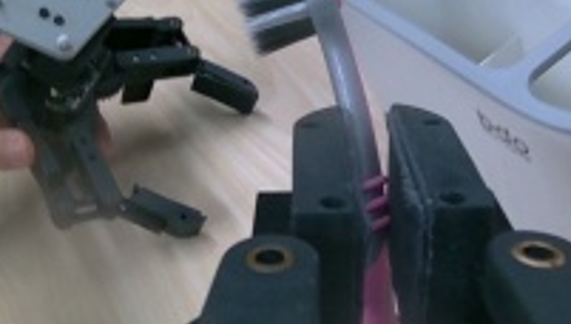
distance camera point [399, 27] 19.8 centimetres
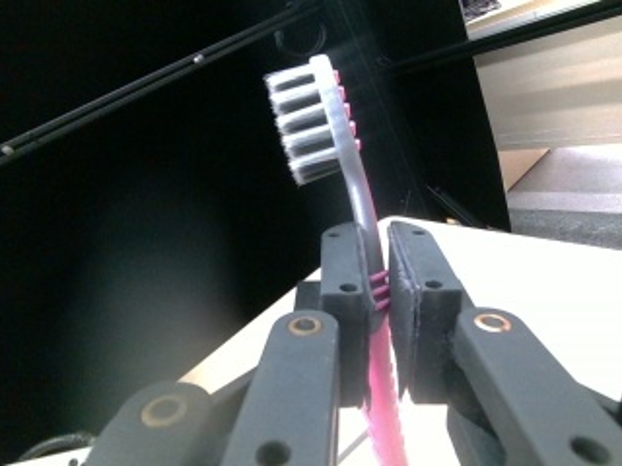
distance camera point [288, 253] 142.3 centimetres
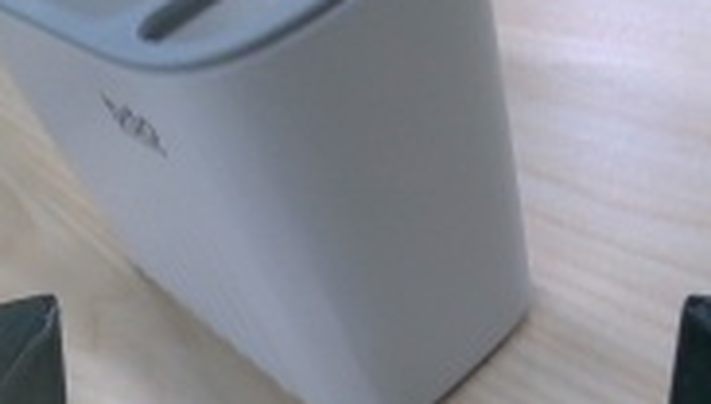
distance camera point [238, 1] 17.3 centimetres
